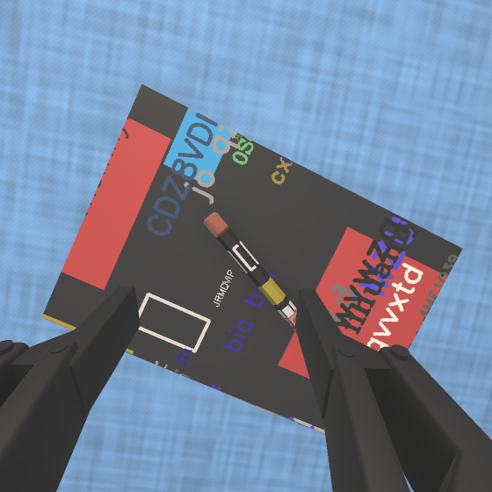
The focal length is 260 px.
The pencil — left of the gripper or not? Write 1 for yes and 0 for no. 0
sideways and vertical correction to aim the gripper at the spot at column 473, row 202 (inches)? 5.8 to the right and 1.3 up
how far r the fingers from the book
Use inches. 1.2
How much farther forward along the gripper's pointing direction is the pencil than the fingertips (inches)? 1.0
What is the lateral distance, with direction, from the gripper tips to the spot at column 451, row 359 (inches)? 5.6 to the right
